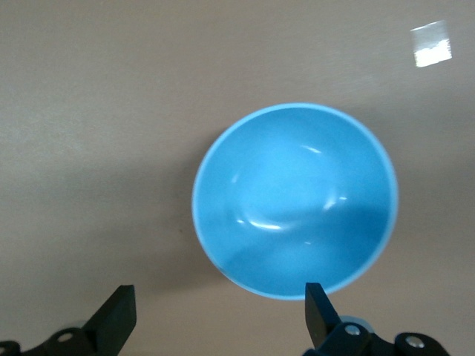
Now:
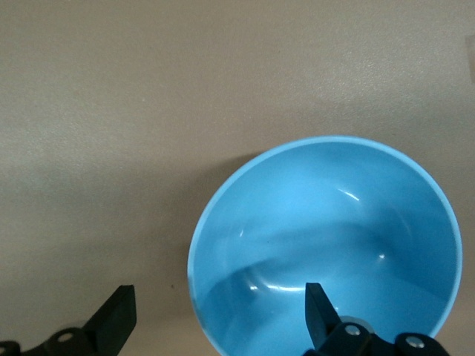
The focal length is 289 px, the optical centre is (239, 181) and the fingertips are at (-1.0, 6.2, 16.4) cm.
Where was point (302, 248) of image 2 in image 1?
[280, 196]
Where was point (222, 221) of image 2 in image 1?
[216, 175]
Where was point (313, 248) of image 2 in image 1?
[288, 196]
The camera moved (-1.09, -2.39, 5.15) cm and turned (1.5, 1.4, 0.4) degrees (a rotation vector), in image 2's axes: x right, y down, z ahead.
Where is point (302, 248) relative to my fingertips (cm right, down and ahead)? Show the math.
In image 1: (280, 196)
Lens distortion: small
Without the rotation = (280, 196) rotated by (-1.5, -1.4, -0.4) degrees = (273, 203)
Shift in y = 203 - 248 = -45 px
Pixels from centre = 203 - 181 = 22 px
Depth = (focal length * move down - pixels from centre * move ahead) / shift = (289 * (-2.39) - 22 * 5.15) / (-45) = (-690.71 - 113.3) / (-45) = -804.01 / (-45) = 17.9 cm
Right of the camera = (x - centre x) * depth / focal length = (302 - 239) * 17.9 / 289 = 3.9 cm
Down from the camera = (y - centre y) * depth / focal length = (248 - 181) * 17.9 / 289 = 4.1 cm
From the fingertips = (right, down, depth) - fingertips = (3.9, 4.1, 17.9) - (-1.0, 6.2, 16.4) = (4.9, -2.1, 1.5) cm
Between the fingers? no
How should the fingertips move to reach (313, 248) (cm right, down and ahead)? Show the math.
In image 1: (288, 196)
Lens distortion: small
Without the rotation = (288, 196) rotated by (-1.5, -1.4, -0.4) degrees = (281, 203)
Shift in y = 203 - 248 = -45 px
Pixels from centre = 203 - 181 = 22 px
Depth = (focal length * move down - pixels from centre * move ahead) / shift = (289 * (-2.39) - 22 * 5.15) / (-45) = (-690.71 - 113.3) / (-45) = -804.01 / (-45) = 17.9 cm
Right of the camera = (x - centre x) * depth / focal length = (313 - 239) * 17.9 / 289 = 4.6 cm
Down from the camera = (y - centre y) * depth / focal length = (248 - 181) * 17.9 / 289 = 4.1 cm
From the fingertips = (right, down, depth) - fingertips = (4.6, 4.1, 17.9) - (-1.0, 6.2, 16.4) = (5.6, -2.1, 1.5) cm
Between the fingers? no
